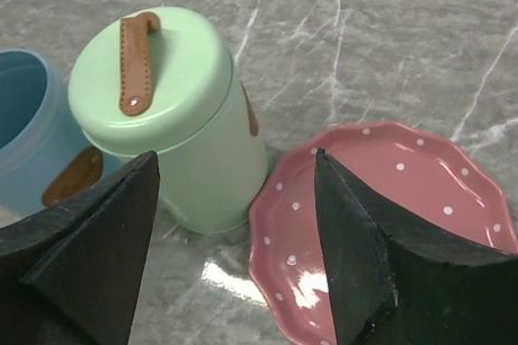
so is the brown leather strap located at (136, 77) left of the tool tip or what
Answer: yes
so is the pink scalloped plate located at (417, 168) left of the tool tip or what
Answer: no
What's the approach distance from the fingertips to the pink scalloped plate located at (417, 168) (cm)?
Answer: 11.6
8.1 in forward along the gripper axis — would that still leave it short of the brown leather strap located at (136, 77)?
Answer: no
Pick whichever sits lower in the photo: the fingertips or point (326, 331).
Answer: point (326, 331)
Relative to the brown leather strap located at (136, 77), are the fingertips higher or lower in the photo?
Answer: lower
